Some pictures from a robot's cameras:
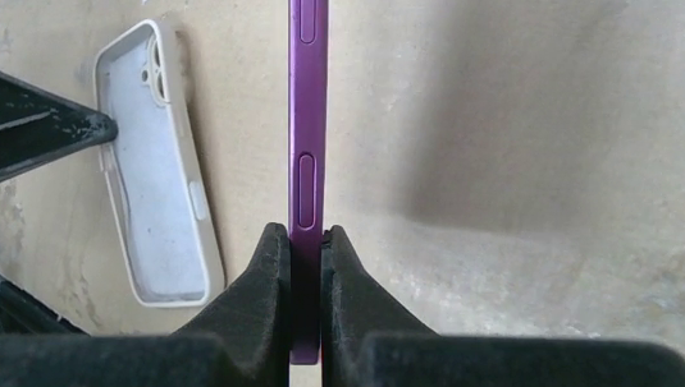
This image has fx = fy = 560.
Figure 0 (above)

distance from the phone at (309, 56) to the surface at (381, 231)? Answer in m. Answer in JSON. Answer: {"estimate_m": 0.123}
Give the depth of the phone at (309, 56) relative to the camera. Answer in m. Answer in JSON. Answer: {"estimate_m": 0.111}
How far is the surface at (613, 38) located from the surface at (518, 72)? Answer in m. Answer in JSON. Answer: {"estimate_m": 0.030}
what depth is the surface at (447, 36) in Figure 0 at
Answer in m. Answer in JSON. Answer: {"estimate_m": 0.200}
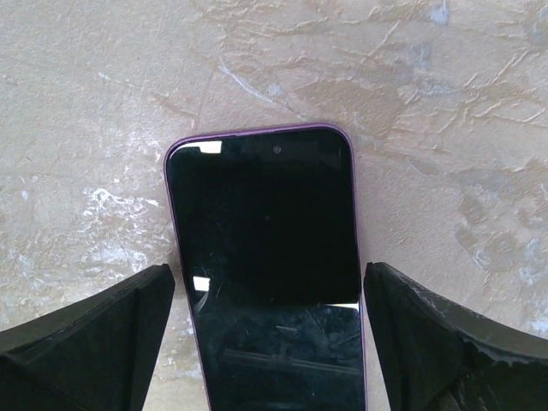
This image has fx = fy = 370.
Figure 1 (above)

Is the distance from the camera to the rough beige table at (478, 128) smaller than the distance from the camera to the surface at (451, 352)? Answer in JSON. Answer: {"estimate": false}
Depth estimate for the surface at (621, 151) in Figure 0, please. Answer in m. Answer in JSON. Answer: {"estimate_m": 0.169}
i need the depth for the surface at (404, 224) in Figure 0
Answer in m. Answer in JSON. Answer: {"estimate_m": 0.218}
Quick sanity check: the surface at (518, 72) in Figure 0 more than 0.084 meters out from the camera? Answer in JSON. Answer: {"estimate": true}
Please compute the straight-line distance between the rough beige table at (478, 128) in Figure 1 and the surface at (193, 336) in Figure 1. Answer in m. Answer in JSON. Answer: {"estimate_m": 0.149}
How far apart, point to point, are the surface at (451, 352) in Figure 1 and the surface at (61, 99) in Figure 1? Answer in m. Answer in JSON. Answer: {"estimate_m": 0.153}
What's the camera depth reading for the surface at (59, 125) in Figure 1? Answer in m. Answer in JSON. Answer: {"estimate_m": 0.144}
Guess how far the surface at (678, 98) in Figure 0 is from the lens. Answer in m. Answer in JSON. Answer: {"estimate_m": 0.160}
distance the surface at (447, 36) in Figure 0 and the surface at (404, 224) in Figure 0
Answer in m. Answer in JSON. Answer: {"estimate_m": 0.072}
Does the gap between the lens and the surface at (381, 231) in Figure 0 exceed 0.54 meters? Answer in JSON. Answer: {"estimate": false}
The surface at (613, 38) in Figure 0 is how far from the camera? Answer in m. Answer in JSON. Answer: {"estimate_m": 0.168}
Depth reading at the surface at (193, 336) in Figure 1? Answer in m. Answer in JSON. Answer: {"estimate_m": 0.163}
